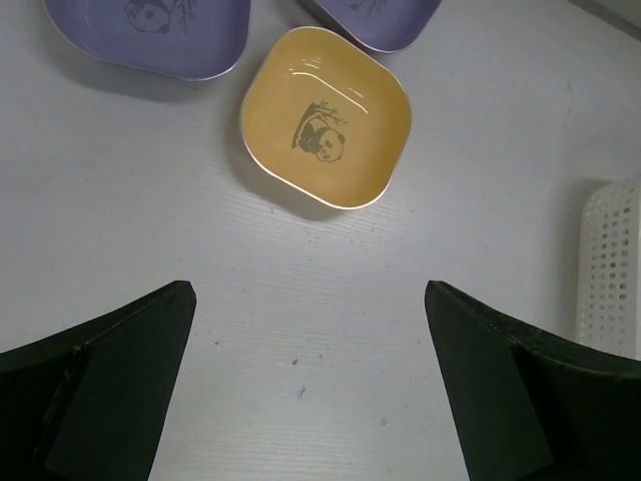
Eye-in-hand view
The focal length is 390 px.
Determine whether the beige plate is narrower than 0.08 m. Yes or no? No
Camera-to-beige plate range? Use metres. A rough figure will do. Close to 0.36 m.
